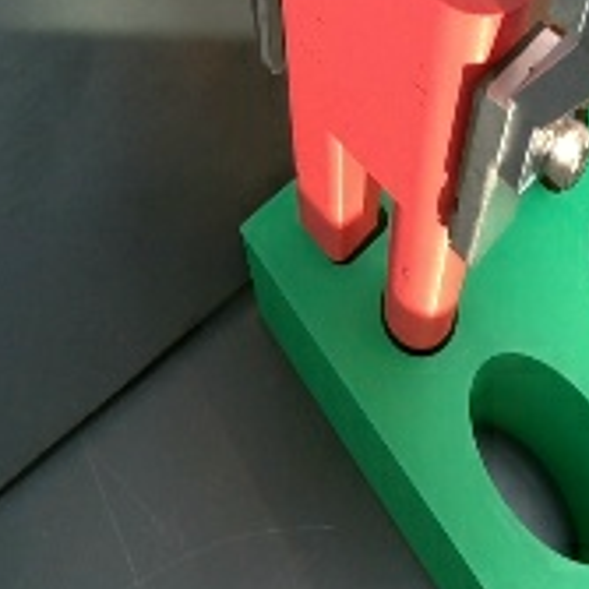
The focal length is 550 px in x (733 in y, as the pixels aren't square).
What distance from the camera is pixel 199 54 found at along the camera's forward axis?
0.23 meters

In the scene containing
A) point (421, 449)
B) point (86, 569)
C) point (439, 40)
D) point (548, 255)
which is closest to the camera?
point (439, 40)

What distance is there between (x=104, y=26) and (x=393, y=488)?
0.17 metres

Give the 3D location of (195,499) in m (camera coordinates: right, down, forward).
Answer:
(-0.038, 0.059, 0.223)

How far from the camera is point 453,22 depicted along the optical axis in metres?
0.10

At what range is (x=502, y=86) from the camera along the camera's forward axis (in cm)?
10.2

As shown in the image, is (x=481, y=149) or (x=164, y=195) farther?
(x=164, y=195)

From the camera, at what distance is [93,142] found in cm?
21.8

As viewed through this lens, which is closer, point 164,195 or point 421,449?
point 421,449

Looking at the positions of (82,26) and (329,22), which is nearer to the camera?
(329,22)

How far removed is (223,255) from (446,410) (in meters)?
0.11

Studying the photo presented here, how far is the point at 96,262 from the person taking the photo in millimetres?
226

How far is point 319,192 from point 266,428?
0.09 m

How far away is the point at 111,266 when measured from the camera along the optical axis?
0.23 metres

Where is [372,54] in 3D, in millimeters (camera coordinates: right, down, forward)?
(18, -42, 124)

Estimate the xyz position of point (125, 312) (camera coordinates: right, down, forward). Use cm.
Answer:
(-6.8, 0.5, 23.3)

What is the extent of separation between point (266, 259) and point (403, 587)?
0.334ft

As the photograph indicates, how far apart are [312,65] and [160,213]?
4.18 inches

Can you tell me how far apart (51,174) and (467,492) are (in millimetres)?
171

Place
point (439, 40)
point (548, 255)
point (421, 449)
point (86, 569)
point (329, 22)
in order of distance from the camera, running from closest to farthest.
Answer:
point (439, 40)
point (329, 22)
point (421, 449)
point (548, 255)
point (86, 569)

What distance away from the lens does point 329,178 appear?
0.559 feet

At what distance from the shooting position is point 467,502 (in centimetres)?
16.3

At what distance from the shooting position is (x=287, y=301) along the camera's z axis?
0.20 m
